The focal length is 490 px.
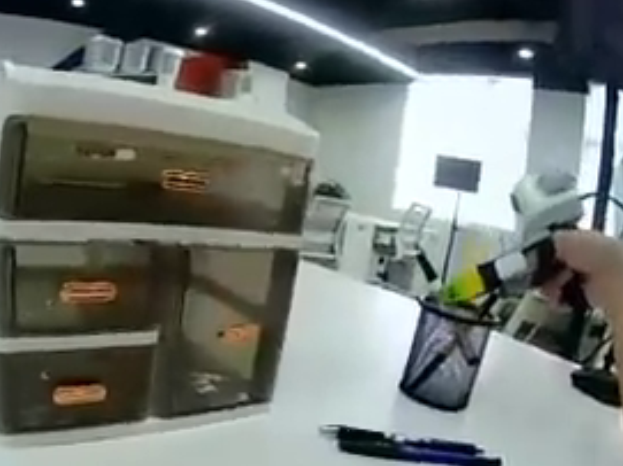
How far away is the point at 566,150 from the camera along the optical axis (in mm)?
4267

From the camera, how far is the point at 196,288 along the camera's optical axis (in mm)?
319

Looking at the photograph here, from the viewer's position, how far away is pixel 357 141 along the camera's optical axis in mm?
6014

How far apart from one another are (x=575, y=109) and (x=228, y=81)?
3931 mm

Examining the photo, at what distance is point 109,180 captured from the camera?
10.46 inches

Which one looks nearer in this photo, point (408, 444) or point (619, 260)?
point (408, 444)

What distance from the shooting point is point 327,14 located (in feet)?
14.915

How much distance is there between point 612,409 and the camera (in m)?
0.538

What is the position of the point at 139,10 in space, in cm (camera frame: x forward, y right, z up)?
(461.1, -172.3, 246.1)

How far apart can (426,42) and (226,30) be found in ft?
7.260

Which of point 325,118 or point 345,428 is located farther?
point 325,118

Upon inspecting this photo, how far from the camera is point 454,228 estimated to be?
501.8 cm

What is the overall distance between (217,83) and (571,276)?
5584 mm

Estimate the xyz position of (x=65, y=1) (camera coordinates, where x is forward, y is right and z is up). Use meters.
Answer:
(4.193, -2.405, 2.529)

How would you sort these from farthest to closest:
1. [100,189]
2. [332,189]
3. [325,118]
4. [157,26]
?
1. [325,118]
2. [157,26]
3. [332,189]
4. [100,189]

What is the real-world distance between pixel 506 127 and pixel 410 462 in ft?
16.466

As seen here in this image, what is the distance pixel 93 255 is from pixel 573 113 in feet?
16.314

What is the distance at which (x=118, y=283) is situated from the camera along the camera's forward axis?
27.8 cm

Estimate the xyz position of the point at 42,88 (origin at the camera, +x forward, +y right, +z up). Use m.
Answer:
(0.229, -0.143, 0.084)

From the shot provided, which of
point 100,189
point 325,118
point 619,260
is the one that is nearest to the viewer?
point 100,189

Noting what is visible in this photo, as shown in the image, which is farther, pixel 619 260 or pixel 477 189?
pixel 477 189

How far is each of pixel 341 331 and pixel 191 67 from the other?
5.252 metres

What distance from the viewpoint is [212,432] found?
0.332 m
